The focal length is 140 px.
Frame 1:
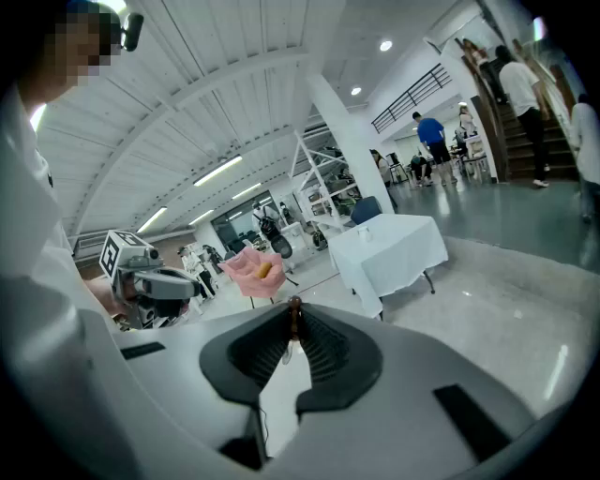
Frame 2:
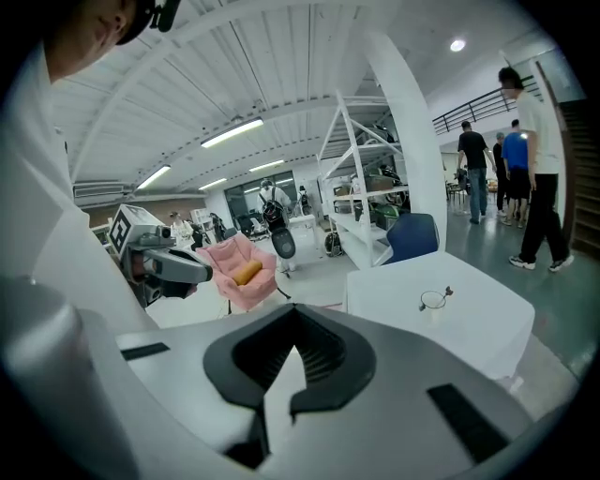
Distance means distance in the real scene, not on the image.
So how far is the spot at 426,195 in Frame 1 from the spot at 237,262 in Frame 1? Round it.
around 4.0 m
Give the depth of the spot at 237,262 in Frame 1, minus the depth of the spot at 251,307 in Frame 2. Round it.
0.8 m
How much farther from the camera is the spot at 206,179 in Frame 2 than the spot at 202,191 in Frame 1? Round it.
0.6 m
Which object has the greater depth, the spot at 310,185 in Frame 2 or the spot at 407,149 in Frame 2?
the spot at 310,185 in Frame 2
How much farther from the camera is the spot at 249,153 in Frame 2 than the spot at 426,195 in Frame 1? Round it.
1.4 m
